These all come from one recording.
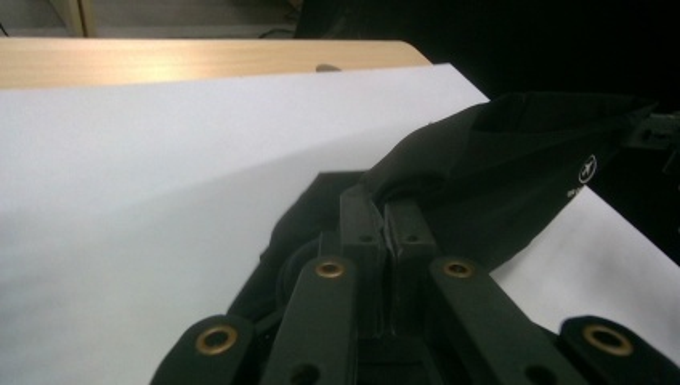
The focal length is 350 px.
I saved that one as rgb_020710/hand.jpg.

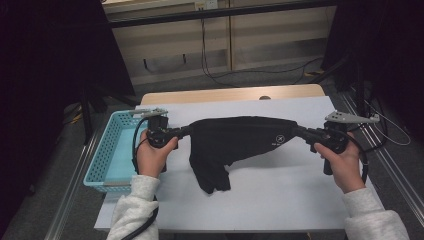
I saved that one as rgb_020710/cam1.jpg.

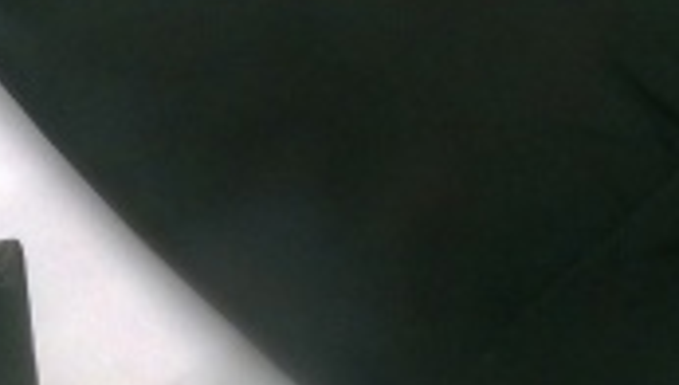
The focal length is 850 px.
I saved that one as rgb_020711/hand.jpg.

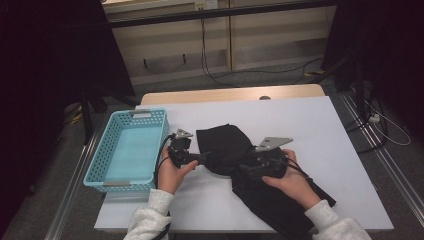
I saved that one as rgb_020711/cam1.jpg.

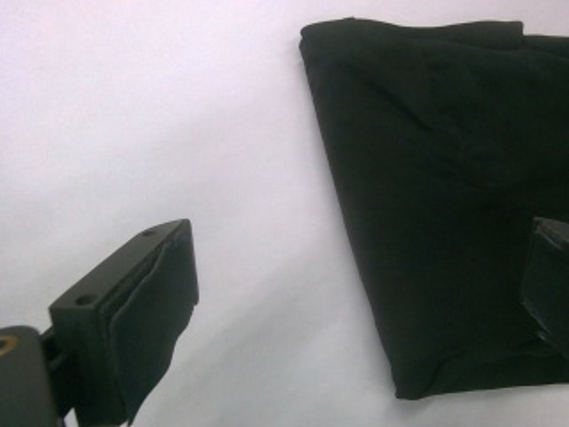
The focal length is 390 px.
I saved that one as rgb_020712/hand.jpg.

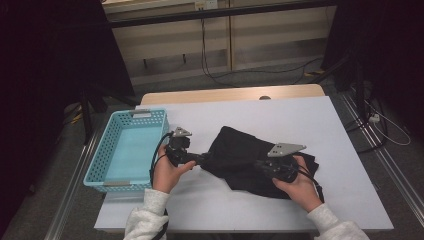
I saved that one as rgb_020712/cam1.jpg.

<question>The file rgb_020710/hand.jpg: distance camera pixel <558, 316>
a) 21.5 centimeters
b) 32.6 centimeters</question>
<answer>b) 32.6 centimeters</answer>
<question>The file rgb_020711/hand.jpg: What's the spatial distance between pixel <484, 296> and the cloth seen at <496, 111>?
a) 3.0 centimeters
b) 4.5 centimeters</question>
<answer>b) 4.5 centimeters</answer>
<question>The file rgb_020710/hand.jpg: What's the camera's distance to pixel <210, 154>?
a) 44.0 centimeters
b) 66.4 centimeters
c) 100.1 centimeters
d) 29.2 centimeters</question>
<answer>d) 29.2 centimeters</answer>
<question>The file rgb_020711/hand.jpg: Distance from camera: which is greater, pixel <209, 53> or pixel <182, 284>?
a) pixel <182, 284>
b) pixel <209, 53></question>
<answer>b) pixel <209, 53></answer>
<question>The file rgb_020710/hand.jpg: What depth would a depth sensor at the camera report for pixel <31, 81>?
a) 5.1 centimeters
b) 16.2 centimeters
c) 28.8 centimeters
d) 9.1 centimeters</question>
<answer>c) 28.8 centimeters</answer>
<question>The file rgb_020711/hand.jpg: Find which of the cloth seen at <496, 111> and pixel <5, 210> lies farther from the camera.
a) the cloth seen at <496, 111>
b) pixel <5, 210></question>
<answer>a) the cloth seen at <496, 111></answer>
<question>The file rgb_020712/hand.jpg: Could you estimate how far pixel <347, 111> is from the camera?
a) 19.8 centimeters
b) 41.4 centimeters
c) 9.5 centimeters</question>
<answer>a) 19.8 centimeters</answer>
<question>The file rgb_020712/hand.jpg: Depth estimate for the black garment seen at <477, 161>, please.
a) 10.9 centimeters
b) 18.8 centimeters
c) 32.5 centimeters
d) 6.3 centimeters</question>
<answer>b) 18.8 centimeters</answer>
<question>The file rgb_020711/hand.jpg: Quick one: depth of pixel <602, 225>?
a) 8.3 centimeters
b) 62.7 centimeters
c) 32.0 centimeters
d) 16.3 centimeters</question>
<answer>d) 16.3 centimeters</answer>
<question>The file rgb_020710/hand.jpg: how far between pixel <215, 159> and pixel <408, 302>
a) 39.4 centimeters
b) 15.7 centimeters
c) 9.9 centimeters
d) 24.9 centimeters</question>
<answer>d) 24.9 centimeters</answer>
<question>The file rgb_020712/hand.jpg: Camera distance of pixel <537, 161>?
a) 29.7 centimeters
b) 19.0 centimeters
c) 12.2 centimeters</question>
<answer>b) 19.0 centimeters</answer>
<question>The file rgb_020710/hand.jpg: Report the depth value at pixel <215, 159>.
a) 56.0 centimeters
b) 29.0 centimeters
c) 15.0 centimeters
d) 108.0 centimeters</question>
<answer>b) 29.0 centimeters</answer>
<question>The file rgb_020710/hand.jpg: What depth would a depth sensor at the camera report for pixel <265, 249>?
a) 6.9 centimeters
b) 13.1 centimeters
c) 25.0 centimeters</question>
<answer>c) 25.0 centimeters</answer>
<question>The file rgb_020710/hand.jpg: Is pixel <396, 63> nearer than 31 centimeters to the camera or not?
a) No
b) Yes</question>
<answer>a) No</answer>
